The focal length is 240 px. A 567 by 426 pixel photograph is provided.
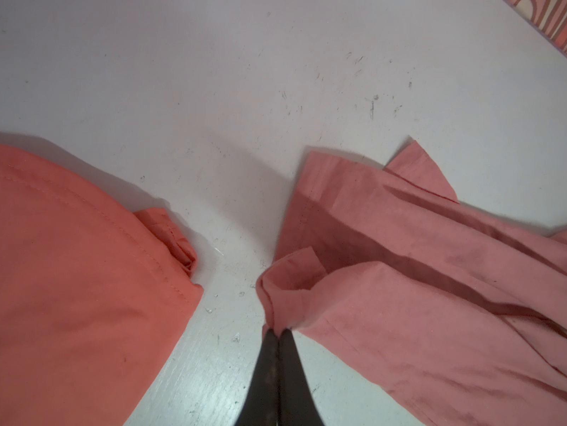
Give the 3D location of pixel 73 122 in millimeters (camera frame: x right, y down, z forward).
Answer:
(-148, -59, 162)

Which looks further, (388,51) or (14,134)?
(388,51)

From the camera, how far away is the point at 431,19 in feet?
0.83

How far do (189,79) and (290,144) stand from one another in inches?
3.67

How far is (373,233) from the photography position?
21.3cm

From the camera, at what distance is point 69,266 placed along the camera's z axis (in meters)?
0.14

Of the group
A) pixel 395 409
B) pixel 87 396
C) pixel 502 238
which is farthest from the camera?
pixel 502 238

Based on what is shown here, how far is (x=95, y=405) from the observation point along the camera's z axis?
0.470 ft

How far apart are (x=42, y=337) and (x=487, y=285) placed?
34.9cm

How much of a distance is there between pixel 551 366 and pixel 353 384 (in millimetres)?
195

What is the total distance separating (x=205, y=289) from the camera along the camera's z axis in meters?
0.18

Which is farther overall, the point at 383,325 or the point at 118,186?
the point at 383,325

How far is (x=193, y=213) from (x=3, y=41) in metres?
0.17

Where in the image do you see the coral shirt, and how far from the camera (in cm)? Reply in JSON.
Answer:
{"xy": [27, 276], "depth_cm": 13.6}

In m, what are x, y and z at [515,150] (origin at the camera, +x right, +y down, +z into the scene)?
(0.260, -0.065, 0.274)

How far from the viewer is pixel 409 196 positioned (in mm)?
224

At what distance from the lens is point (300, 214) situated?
200 millimetres

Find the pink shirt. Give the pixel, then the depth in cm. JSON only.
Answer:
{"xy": [431, 295], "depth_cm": 21.2}

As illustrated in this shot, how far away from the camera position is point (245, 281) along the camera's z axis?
187mm
